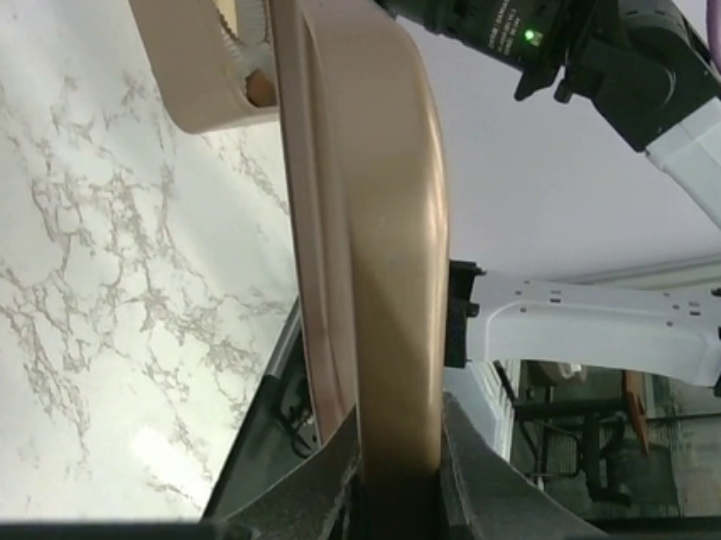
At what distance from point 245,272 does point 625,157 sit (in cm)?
47.9

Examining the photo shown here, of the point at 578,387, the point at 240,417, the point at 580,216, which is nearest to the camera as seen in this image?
the point at 240,417

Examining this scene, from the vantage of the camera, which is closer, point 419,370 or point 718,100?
point 419,370

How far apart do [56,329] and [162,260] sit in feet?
0.319

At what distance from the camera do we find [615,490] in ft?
12.919

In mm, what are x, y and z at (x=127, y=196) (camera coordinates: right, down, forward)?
(-146, -46, 433)

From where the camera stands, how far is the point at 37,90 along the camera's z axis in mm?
387

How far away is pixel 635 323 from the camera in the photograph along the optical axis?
47.5 cm

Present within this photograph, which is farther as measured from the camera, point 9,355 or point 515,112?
point 515,112

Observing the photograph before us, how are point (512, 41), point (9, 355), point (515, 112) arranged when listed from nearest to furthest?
point (9, 355), point (512, 41), point (515, 112)

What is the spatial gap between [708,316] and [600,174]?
34.9 centimetres

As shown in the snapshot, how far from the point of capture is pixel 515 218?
2.808 feet

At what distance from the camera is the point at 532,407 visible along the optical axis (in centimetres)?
394.0

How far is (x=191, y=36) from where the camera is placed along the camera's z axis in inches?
17.92

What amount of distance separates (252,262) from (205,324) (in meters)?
0.081

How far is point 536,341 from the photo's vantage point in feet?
1.661

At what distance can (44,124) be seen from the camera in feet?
1.271

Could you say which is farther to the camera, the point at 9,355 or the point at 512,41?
the point at 512,41

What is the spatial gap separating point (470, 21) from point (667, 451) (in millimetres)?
4249

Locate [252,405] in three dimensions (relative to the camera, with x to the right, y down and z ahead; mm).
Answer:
(-82, 104, 508)

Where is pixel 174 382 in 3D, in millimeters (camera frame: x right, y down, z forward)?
(-121, 74, 438)

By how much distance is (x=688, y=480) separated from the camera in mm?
3913

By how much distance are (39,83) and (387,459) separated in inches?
14.71
